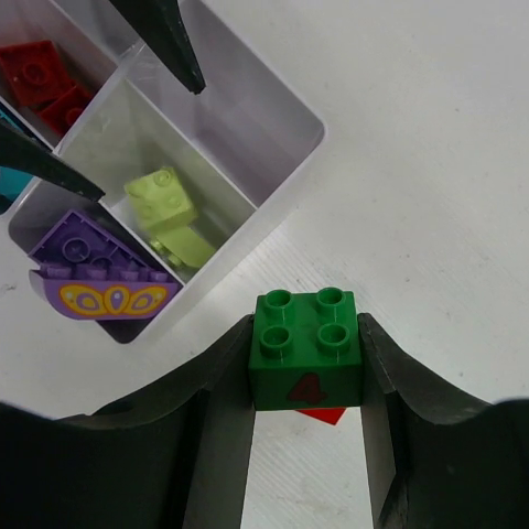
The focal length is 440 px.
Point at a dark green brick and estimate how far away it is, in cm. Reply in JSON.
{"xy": [306, 357], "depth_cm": 12.0}
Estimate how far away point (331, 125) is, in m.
0.350
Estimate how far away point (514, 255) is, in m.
0.365
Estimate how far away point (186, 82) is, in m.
0.196
